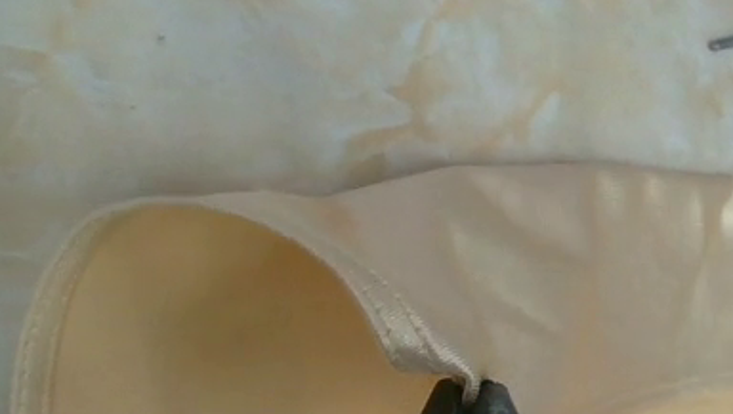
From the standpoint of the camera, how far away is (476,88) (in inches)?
9.60

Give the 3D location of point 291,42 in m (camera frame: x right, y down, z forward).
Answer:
(-0.018, -0.041, 0.216)

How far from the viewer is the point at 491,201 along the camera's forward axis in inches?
9.04

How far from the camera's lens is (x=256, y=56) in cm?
21.1

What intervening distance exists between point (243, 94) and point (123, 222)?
4.3cm

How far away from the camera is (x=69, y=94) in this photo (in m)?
0.19

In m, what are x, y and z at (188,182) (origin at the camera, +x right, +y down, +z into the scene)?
(-0.040, -0.005, 0.199)

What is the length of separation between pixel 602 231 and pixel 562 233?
1.6 cm

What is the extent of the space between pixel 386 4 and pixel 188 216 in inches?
3.23

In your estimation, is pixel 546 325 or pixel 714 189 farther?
pixel 714 189

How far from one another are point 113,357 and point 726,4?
254 millimetres

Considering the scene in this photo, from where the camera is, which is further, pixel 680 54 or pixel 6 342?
pixel 680 54

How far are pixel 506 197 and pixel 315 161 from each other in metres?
0.06

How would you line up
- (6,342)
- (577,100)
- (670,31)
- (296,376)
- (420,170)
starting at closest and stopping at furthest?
(6,342)
(296,376)
(420,170)
(577,100)
(670,31)

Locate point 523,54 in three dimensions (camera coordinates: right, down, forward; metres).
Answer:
(0.049, -0.046, 0.255)

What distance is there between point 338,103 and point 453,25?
46 mm

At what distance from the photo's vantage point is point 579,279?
0.24m

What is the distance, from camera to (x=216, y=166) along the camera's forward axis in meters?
0.20

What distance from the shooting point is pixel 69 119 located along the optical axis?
0.617 feet

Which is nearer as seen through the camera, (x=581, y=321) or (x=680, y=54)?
(x=581, y=321)

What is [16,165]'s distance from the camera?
0.596 feet

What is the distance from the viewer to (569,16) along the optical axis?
267 mm

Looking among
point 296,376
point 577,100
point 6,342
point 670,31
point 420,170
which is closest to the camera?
point 6,342
